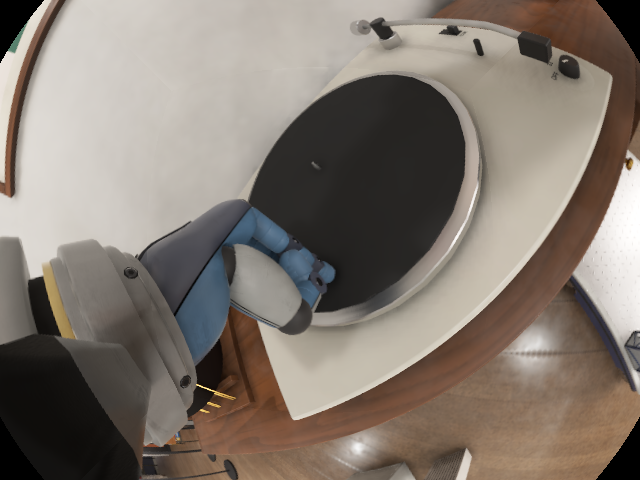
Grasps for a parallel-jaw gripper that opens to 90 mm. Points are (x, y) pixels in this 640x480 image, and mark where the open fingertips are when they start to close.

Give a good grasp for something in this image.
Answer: [[547, 63], [589, 78]]

